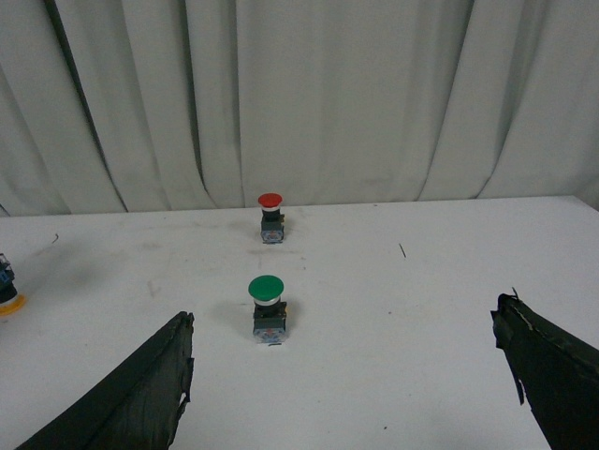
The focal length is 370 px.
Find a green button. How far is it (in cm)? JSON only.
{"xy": [265, 288], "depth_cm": 39.6}
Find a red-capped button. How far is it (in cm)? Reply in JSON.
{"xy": [269, 201], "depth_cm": 58.1}
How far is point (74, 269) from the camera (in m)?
0.563
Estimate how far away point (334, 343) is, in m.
0.427
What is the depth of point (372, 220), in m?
0.664
